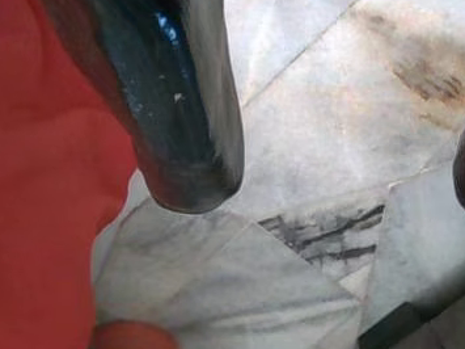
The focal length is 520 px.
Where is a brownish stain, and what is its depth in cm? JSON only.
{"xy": [438, 67], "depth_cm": 72.1}
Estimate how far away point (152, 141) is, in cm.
7.0
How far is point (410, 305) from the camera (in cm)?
95.5
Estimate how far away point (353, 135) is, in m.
0.751
